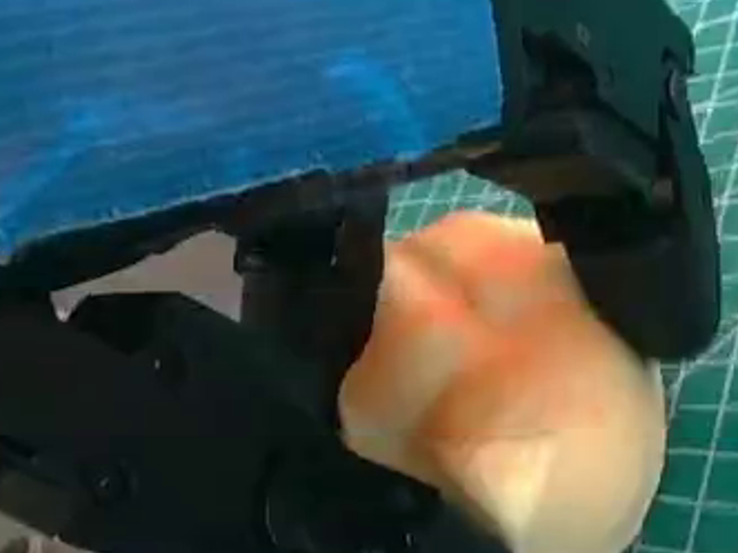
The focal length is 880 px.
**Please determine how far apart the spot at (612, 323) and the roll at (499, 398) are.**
The actual distance between the spot at (612, 323) and the roll at (499, 398) is close to 2.3 centimeters.

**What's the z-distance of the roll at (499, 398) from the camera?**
Measured from the camera, the roll at (499, 398) is 13.5 centimeters away.

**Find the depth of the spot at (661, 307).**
The estimated depth of the spot at (661, 307) from the camera is 13.3 centimeters.

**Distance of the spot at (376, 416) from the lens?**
Looking through the camera, the spot at (376, 416) is about 13.5 centimeters away.

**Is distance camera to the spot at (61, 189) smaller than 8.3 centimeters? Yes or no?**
Yes

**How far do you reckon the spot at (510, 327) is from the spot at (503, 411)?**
The actual distance between the spot at (510, 327) and the spot at (503, 411) is close to 1.4 centimeters.

